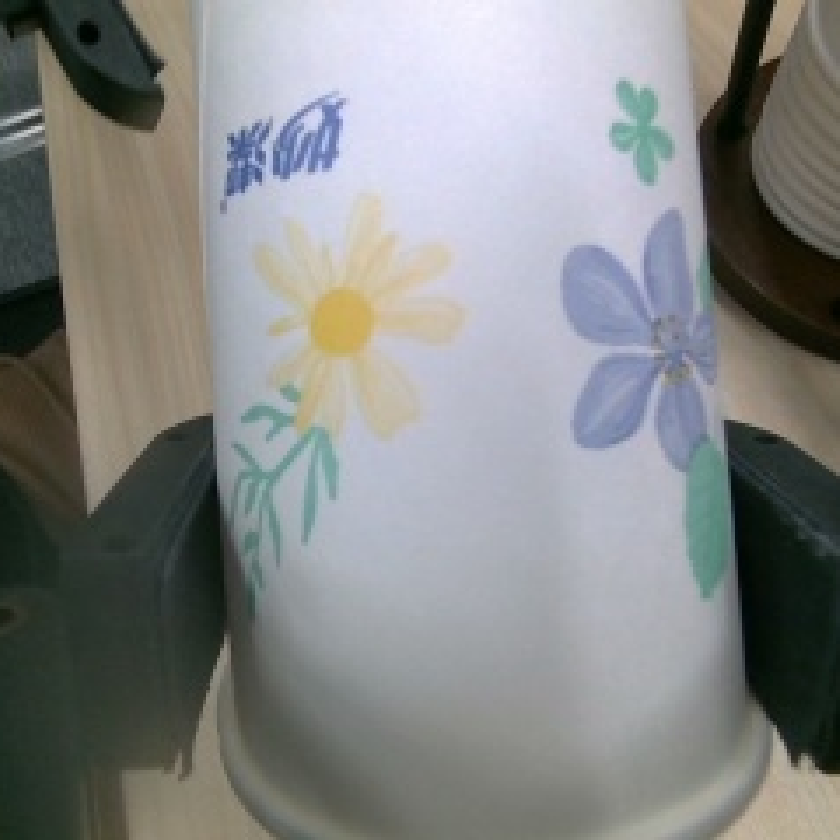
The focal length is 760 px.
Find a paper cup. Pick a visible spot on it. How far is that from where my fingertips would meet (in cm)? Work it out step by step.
Where the fingertips would meet: at (454, 463), depth ≈ 11.2 cm
Paper cup: at (484, 691), depth ≈ 5.5 cm
Forward = object depth − fingertip depth = 5.5 − 11.2 = -5.7 cm
Right of the fingertips ≈ -0.2 cm
Down from the fingertips ≈ 1.3 cm
Total distance = √(forward² + right² + down²) = √((-5.7)² + (-0.2)² + 1.3²) = 5.8 cm
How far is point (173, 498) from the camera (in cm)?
7.1
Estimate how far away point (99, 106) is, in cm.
11.0
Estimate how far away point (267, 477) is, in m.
0.061
